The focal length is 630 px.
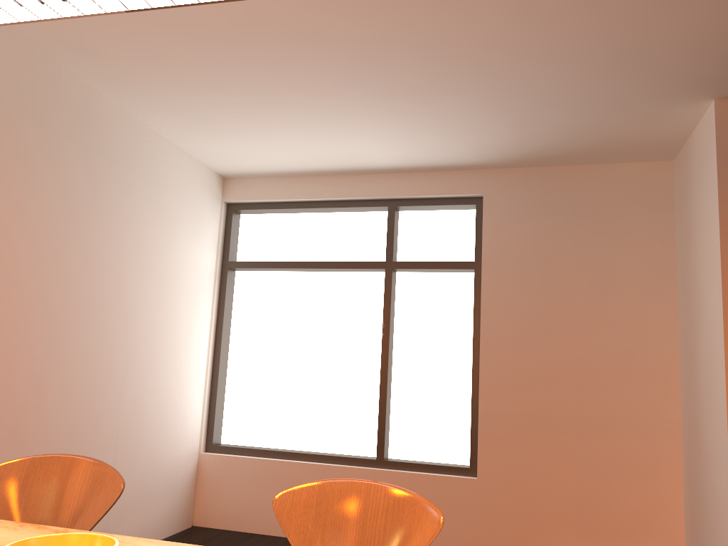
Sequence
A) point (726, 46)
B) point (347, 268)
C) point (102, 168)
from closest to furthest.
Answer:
point (726, 46) < point (102, 168) < point (347, 268)

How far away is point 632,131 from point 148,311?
359 cm

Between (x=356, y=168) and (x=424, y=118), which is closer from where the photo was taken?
(x=424, y=118)

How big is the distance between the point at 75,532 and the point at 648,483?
4.04 meters

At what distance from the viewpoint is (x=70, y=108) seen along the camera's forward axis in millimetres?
3770

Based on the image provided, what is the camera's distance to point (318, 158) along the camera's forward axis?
504 centimetres

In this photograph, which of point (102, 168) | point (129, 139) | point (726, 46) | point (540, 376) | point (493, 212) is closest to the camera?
point (726, 46)

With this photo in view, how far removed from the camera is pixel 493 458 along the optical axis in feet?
15.4

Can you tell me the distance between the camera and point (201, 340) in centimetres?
533

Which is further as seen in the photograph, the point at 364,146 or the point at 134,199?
the point at 364,146

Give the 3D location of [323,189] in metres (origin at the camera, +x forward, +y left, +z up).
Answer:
(5.45, 0.35, 0.72)

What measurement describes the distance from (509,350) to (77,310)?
3.03m

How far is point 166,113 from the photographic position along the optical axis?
4.31m

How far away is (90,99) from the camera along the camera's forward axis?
12.9ft

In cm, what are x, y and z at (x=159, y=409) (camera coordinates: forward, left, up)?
(472, 153, -103)

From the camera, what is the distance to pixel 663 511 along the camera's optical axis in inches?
170

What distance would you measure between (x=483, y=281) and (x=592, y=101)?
65.0 inches

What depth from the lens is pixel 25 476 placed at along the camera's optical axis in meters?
1.70

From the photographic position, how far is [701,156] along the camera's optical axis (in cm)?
395

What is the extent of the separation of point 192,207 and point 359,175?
1.41 metres

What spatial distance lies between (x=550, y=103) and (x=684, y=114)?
0.85 m

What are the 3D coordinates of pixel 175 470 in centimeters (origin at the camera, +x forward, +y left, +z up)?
(495, 148, -156)

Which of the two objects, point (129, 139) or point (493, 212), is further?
point (493, 212)
